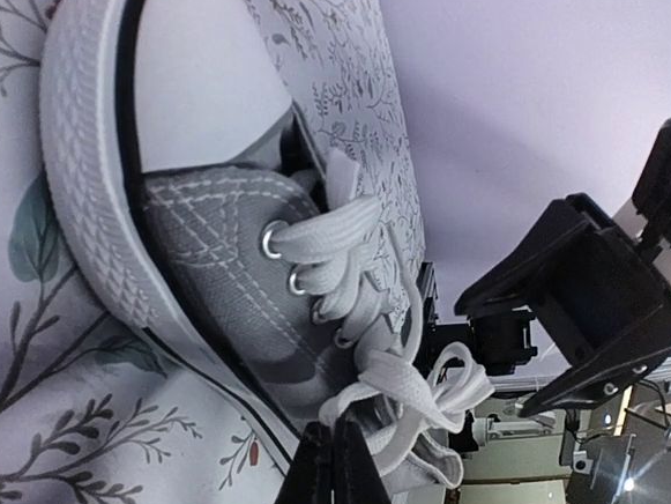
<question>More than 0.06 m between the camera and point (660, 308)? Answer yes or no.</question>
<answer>Yes</answer>
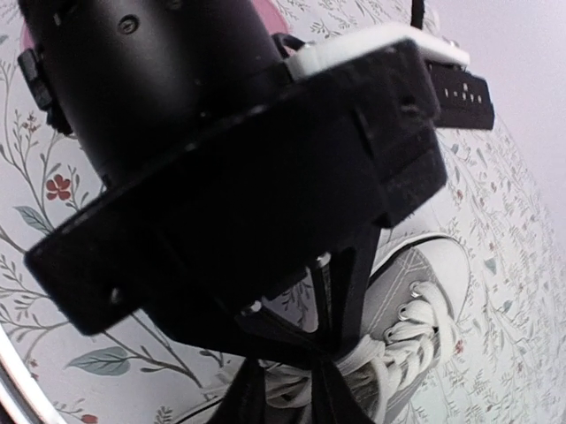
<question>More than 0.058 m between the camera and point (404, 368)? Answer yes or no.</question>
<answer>Yes</answer>
